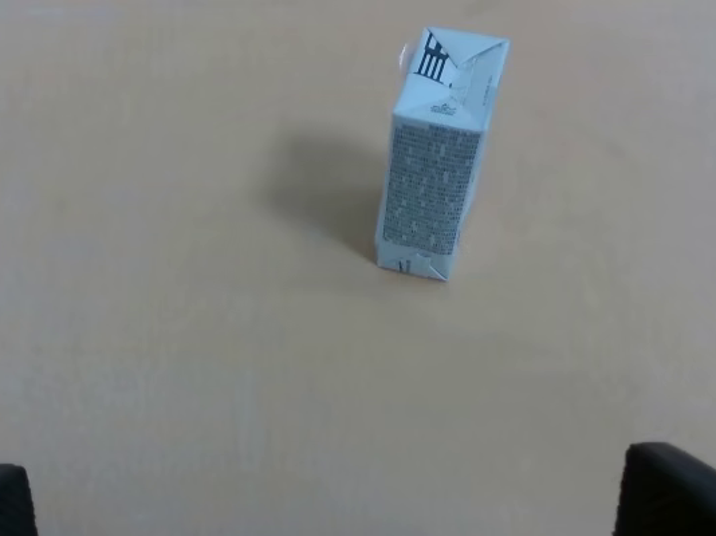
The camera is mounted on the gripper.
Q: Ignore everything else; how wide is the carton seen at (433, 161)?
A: approximately 4.2 centimetres
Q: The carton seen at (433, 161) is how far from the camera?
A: approximately 36.9 centimetres
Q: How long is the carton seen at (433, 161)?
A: approximately 12.3 centimetres
